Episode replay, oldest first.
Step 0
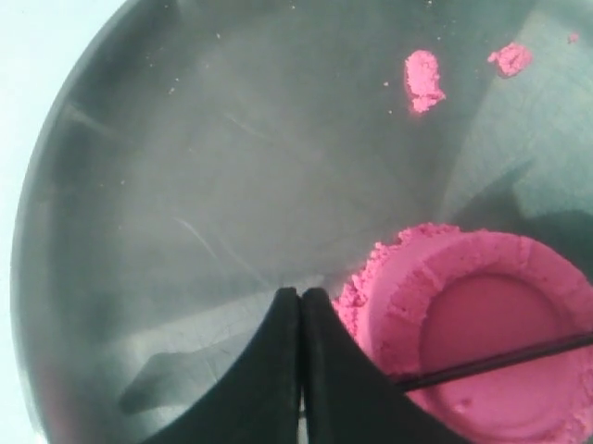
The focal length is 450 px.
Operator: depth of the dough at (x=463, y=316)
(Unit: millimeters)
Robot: 124 mm
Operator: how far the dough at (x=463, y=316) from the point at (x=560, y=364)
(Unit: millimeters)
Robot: 27 mm
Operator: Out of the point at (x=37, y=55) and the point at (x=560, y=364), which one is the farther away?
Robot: The point at (x=37, y=55)
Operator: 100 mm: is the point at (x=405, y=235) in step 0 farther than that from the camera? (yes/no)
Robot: Yes
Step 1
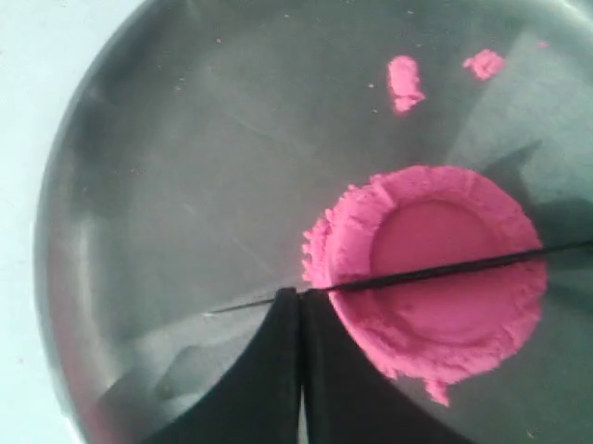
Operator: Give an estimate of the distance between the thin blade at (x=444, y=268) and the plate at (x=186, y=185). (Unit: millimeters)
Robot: 98 mm
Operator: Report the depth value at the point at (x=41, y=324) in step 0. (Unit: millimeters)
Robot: 147 mm
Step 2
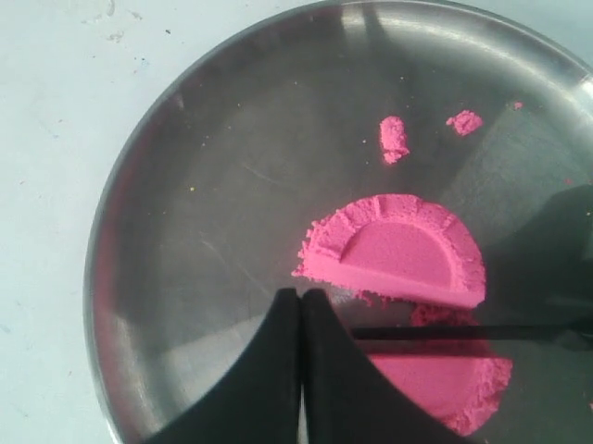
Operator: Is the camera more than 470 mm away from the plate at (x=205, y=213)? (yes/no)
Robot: No
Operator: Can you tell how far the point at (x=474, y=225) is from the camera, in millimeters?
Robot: 209 mm
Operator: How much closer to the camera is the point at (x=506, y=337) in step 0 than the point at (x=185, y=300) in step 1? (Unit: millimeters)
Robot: 46 mm
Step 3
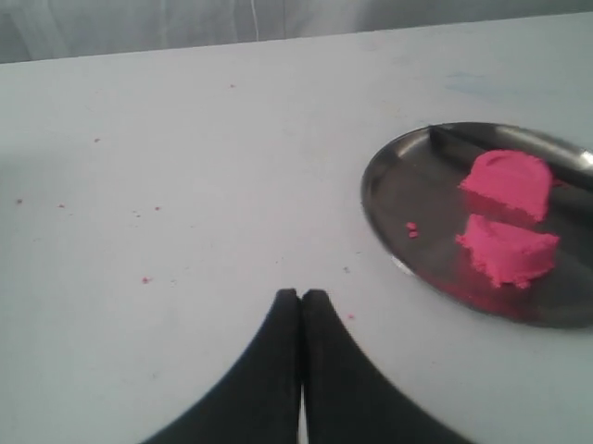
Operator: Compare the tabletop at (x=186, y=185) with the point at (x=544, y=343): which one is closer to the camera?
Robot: The point at (x=544, y=343)
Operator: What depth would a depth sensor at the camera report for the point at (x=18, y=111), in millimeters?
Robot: 570 mm
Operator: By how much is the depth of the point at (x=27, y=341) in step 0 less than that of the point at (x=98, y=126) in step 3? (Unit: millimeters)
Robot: 397 mm
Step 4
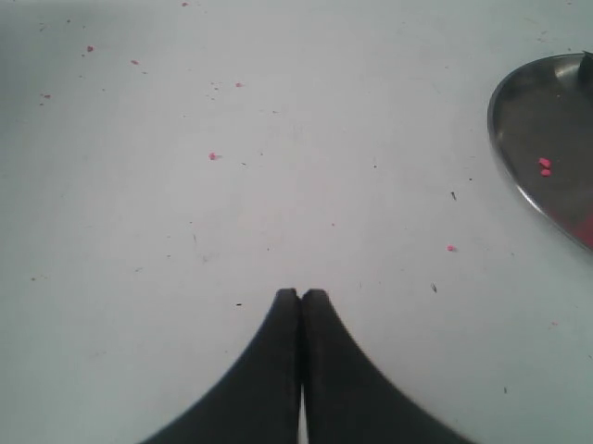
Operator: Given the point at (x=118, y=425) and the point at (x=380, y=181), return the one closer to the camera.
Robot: The point at (x=118, y=425)
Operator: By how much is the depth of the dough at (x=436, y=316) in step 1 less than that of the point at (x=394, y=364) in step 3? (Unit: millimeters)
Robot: 168 mm
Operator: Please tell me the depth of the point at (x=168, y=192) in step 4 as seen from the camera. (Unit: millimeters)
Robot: 283 mm
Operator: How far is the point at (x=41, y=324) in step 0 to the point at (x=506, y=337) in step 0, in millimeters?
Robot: 140 mm
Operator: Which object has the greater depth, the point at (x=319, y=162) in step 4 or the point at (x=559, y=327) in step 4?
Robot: The point at (x=319, y=162) in step 4
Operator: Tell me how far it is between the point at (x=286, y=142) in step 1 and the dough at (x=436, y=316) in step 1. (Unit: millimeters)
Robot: 84 mm
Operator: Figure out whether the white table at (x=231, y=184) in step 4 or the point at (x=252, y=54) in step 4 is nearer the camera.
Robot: The white table at (x=231, y=184) in step 4
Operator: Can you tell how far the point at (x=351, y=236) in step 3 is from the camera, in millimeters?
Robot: 404 mm
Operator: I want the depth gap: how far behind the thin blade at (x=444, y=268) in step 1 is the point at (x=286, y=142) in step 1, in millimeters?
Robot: 34 mm
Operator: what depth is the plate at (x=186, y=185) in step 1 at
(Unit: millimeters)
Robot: 175 mm
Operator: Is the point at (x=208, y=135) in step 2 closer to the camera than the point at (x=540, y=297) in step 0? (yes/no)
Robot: No
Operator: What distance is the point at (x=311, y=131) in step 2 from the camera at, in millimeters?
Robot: 220 mm
